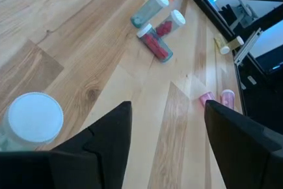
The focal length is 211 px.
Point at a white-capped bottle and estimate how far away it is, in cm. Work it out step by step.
Location: (34, 120)
Opposite edges: (3, 114), (45, 144)
Span in the image = sqrt((45 - 3)^2 + (144 - 114)^2) = 52 px
Real span: about 2.3 cm
Distance = focal length * real span / span in the image = 211 * 2.3 / 52 = 9.3 cm
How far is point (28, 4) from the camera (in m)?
0.210
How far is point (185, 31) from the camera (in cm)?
49.4
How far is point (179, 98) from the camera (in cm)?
32.7
